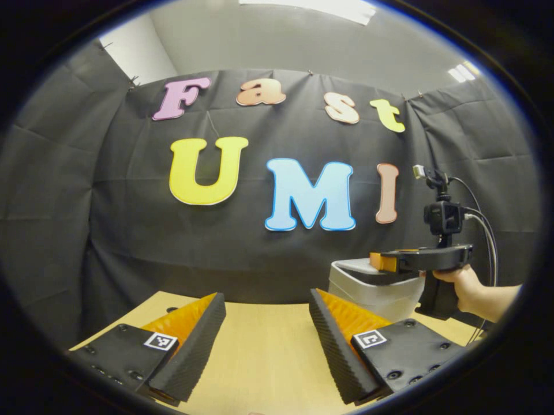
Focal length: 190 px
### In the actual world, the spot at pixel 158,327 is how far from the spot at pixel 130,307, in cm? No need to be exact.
103 centimetres

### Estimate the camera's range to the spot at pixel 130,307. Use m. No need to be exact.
0.61 metres

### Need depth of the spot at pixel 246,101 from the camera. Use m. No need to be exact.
0.81 metres

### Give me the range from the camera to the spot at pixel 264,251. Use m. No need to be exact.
0.73 metres

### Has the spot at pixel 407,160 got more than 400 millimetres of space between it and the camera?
yes

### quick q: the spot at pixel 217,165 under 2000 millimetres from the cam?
yes

